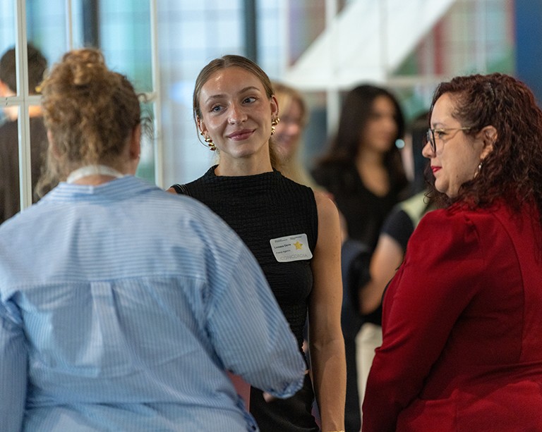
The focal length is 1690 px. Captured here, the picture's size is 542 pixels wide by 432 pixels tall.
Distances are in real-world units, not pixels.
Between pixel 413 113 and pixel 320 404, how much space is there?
13.0 metres

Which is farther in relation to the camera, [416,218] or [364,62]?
[364,62]

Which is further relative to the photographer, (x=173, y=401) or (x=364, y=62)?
(x=364, y=62)

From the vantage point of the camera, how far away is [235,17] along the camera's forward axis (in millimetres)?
16984

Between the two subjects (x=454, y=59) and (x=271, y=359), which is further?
(x=454, y=59)

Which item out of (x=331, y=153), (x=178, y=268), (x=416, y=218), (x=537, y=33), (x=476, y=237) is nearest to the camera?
(x=178, y=268)

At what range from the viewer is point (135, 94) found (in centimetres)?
322

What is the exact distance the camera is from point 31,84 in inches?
182

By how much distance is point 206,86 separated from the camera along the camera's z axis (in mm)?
4441

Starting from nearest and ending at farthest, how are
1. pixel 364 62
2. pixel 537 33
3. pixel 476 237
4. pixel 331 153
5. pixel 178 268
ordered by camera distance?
pixel 178 268 < pixel 476 237 < pixel 331 153 < pixel 537 33 < pixel 364 62

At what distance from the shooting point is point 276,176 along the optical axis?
4.49m

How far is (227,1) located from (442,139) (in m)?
13.0

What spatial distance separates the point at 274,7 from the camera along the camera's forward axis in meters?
18.1

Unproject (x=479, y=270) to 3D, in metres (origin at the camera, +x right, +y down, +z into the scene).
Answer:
(0.47, 0.12, 3.82)

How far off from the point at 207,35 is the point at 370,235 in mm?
8829

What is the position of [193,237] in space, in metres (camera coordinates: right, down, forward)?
(-0.14, 0.04, 3.07)

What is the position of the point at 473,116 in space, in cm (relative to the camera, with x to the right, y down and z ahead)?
(49, -24, 406)

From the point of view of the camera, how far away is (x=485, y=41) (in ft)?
57.8

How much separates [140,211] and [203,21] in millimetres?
14652

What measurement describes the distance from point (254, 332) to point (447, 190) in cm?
115

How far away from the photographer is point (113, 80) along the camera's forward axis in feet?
10.3

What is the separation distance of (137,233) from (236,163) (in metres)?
1.39

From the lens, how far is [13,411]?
309 cm
